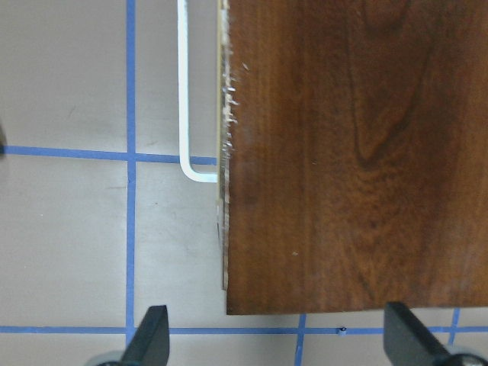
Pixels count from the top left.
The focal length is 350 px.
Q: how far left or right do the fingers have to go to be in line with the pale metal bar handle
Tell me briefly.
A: About 0.087 m left.
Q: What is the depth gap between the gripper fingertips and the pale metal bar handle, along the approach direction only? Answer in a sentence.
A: That'd be 0.279 m.
